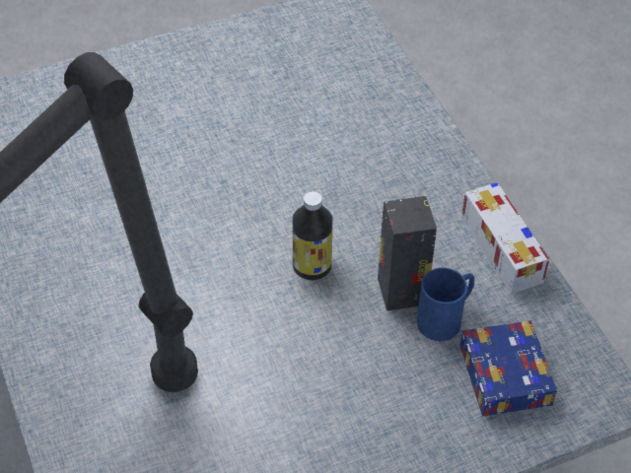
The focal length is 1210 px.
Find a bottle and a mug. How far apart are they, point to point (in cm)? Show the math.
Bottle: at (312, 238), depth ≈ 204.6 cm
Mug: at (440, 314), depth ≈ 199.5 cm
Offset across the image ≈ 24.5 cm
Depth offset = 204.6 − 199.5 = 5.1 cm
Total distance = √(offset across the image² + depth offset²) = √(24.5² + 5.1²) = 25.0 cm
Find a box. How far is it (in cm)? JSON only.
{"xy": [405, 250], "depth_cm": 197.2}
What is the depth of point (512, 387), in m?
1.941
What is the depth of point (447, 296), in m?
2.070
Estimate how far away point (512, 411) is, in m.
1.963
